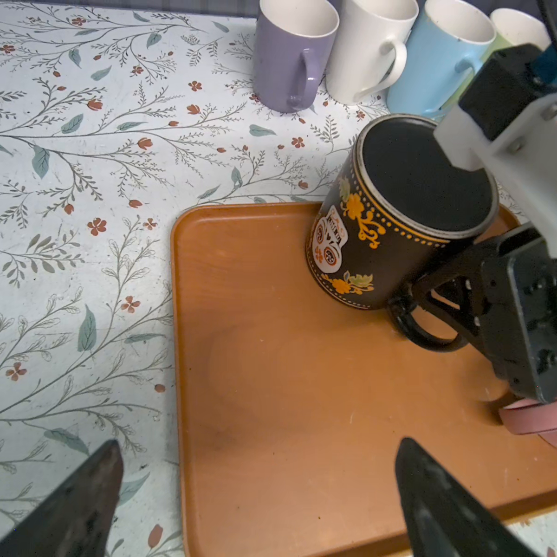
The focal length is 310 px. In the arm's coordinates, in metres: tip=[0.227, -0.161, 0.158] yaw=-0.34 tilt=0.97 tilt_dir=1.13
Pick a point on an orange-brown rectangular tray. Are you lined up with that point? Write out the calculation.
Orange-brown rectangular tray: pixel (247, 385)
Spot straight below the gripper: (226, 460)
Offset right in the picture ~ 0.015 m
Offset up in the picture ~ 0.047 m
Picture right, in the arm's axes = (cos(yaw), sin(yaw)) = (cos(-0.34), sin(-0.34)) = (0.943, -0.333)
Picture up, in the arm's axes = (-sin(yaw), cos(yaw)) = (0.333, 0.943)
Move = offset right * picture right + offset up * picture up = 0.015 * (0.943, -0.333) + 0.047 * (0.333, 0.943) = (0.030, 0.039) m
Goal = tip + move = (0.227, -0.161) + (0.030, 0.039) = (0.257, -0.122) m
Length of the move = sqrt(0.030**2 + 0.039**2) = 0.049 m
Lined up (within 0.02 m)? 0.049 >= 0.02, so no
